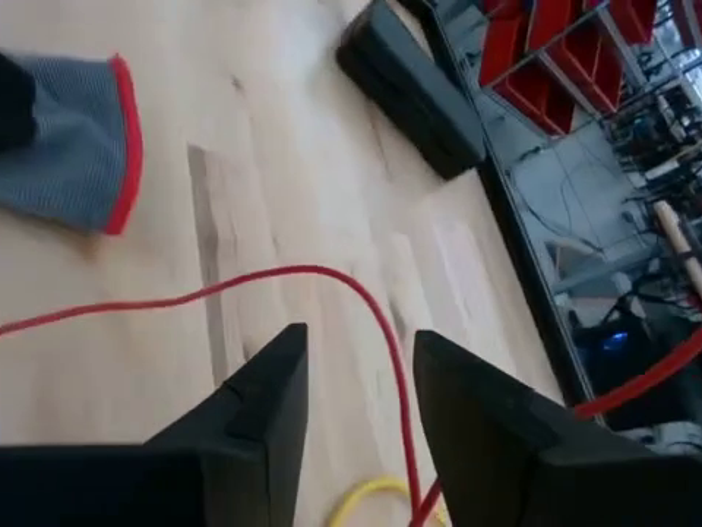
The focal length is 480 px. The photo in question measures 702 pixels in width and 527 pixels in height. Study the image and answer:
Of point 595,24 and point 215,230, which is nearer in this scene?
point 215,230

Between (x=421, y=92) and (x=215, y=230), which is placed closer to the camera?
(x=215, y=230)

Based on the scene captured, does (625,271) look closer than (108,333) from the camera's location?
No

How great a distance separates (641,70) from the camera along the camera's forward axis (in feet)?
10.204

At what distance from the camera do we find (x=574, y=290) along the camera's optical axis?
286.3 centimetres

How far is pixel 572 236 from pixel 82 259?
403.5 cm

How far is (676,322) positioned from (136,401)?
2.584m

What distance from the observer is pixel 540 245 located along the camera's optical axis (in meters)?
3.137

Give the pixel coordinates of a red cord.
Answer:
(306, 270)

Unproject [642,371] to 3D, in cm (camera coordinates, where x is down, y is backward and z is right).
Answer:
(47.9, -217.7, 129.5)

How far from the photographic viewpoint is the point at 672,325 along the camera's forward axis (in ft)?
7.288

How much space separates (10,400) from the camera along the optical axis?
132 mm

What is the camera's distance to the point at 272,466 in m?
0.061

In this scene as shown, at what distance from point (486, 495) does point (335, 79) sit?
34.7 cm

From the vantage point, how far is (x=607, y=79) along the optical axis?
124.96 inches

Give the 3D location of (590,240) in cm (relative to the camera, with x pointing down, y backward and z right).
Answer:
(-18.7, -402.6, 196.6)

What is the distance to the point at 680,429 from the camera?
2.138m

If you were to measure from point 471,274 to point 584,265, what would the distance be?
3624 mm
